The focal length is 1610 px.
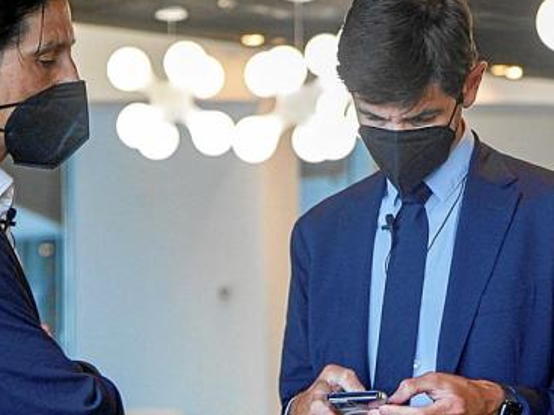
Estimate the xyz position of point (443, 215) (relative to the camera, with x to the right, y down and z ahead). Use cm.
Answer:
(23, 1, 227)

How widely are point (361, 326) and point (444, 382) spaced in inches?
9.9

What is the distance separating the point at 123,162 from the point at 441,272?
9.14m

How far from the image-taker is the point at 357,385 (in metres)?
2.11

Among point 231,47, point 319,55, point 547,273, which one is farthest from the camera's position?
point 231,47

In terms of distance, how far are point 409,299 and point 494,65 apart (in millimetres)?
8231

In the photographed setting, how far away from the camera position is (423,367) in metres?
2.19

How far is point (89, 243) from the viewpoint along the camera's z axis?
11341mm

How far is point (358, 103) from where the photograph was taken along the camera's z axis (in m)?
2.24

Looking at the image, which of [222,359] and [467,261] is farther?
[222,359]

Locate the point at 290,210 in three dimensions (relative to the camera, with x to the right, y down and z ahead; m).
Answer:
(0.09, 0.02, 11.08)

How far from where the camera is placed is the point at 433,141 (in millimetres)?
2220

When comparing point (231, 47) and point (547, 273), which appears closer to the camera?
point (547, 273)

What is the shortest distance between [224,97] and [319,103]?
10.2ft

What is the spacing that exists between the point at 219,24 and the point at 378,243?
6952 mm

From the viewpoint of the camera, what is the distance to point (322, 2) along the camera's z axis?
838 cm

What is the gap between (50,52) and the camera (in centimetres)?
204

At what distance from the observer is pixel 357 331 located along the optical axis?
2.24 m

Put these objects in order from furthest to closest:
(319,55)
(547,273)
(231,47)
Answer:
1. (231,47)
2. (319,55)
3. (547,273)

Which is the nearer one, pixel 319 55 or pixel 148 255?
pixel 319 55

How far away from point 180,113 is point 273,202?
9.69ft

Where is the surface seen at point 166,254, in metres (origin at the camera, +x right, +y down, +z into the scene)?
(-0.77, 0.33, 11.27)

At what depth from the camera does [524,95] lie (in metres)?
11.4
